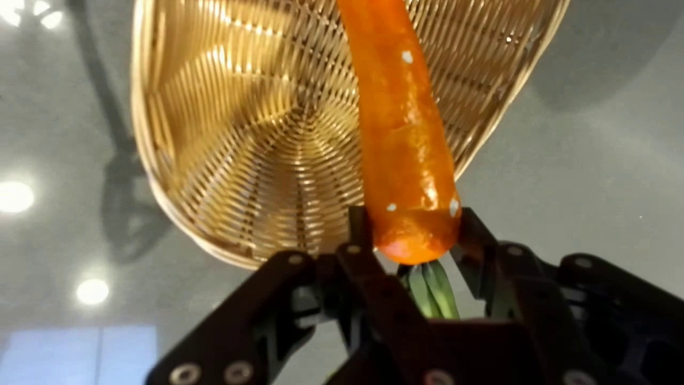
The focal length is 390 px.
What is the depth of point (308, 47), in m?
0.191
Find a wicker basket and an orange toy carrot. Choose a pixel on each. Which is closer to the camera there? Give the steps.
Wicker basket: at (243, 87), depth: about 19.0 cm
Orange toy carrot: at (407, 161), depth: about 14.5 cm
Compare the depths: 14.5 < 19.0
Answer: orange toy carrot
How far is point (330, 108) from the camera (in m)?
0.214
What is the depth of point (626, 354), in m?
0.110
